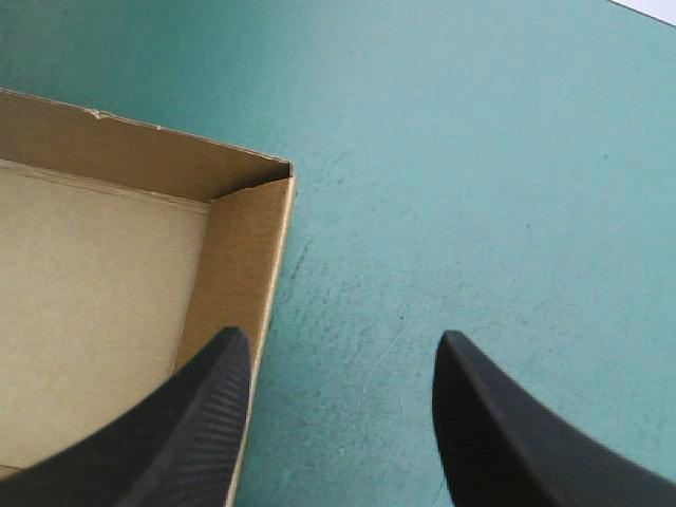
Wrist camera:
- Check if pixel (52, 378) is closer to camera than pixel (449, 152). Yes or no?
- Yes.
- Check if pixel (582, 137) is closer to camera than pixel (29, 218). Yes or no?
- No.
- What's the camera's distance to pixel (359, 214)?
- 368 millimetres.
- What is the depth value of pixel (268, 450)?
- 327 millimetres.
- please estimate depth for pixel (110, 273)
- 331 millimetres.
